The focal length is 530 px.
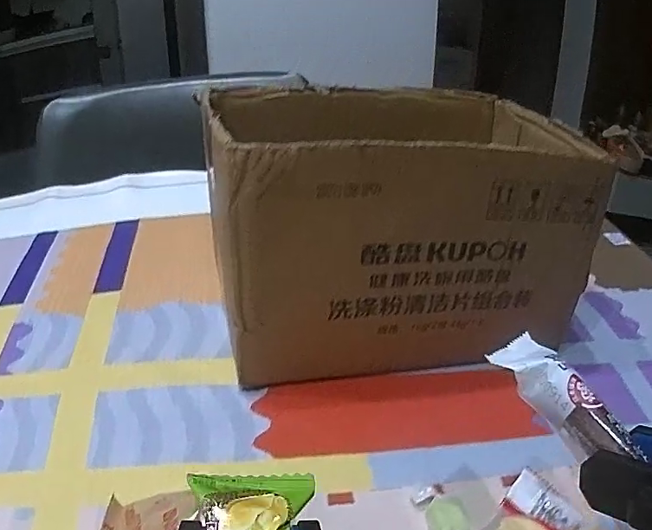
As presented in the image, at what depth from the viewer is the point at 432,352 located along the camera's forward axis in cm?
33.5

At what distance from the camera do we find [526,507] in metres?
0.244

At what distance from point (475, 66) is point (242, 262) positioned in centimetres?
361.0

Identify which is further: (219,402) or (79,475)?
(219,402)

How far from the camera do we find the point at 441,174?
0.269m

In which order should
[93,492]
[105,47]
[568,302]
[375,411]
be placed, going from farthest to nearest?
1. [105,47]
2. [568,302]
3. [375,411]
4. [93,492]

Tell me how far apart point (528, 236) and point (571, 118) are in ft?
8.393

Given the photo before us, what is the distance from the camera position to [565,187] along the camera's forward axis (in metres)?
0.290

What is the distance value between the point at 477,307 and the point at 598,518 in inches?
5.73

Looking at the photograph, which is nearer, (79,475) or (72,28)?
(79,475)

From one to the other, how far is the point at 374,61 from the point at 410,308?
121.3cm

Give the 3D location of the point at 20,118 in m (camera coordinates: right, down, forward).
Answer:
(-1.876, -1.062, 2.956)

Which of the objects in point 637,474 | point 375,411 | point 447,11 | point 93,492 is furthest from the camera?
point 447,11

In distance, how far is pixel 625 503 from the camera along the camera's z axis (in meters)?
0.120

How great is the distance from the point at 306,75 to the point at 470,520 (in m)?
1.290

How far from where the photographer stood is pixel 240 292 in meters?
0.280

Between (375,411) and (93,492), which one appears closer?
(93,492)

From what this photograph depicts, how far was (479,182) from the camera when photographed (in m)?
0.276

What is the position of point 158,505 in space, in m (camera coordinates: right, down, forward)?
(-0.074, 0.105, 0.210)

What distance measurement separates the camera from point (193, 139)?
67.7 centimetres

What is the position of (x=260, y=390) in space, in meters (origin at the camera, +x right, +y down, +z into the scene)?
(-0.040, 0.077, 0.319)

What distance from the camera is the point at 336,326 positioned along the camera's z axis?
0.998 ft

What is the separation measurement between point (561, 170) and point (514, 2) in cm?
321.1
